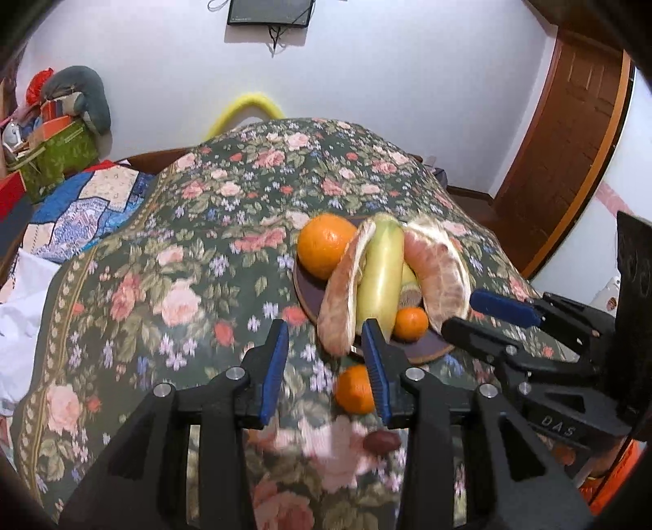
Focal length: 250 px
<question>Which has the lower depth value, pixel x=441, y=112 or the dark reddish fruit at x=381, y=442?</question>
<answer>the dark reddish fruit at x=381, y=442</answer>
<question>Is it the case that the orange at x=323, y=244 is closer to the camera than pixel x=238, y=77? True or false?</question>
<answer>true</answer>
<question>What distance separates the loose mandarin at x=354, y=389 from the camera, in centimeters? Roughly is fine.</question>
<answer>15 centimeters</answer>
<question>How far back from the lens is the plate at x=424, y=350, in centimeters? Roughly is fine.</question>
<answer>20 centimeters</answer>
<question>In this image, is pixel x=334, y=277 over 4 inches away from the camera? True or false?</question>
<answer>true</answer>
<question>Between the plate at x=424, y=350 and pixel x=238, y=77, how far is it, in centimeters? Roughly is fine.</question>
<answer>140 centimeters</answer>
